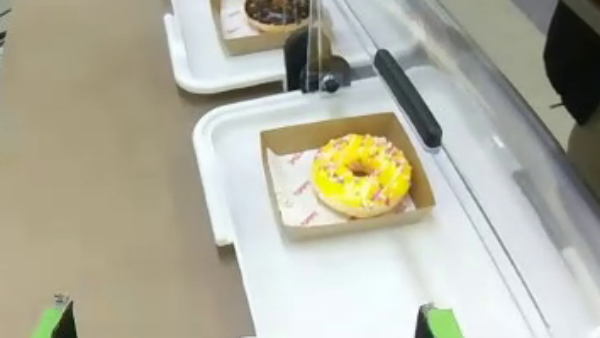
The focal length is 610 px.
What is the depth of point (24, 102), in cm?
76.6
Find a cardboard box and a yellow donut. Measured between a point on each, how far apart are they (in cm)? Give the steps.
Cardboard box: pixel (304, 136), depth ≈ 62.2 cm
Yellow donut: pixel (360, 170), depth ≈ 57.9 cm
Difference in the image plane ≈ 5.9 cm
Depth difference = 62.2 − 57.9 = 4.3 cm
Straight-line distance = √(difference in the image plane² + depth difference²) = √(5.9² + 4.3²) = 7.3 cm
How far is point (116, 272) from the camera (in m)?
0.56
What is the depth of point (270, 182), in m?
0.59
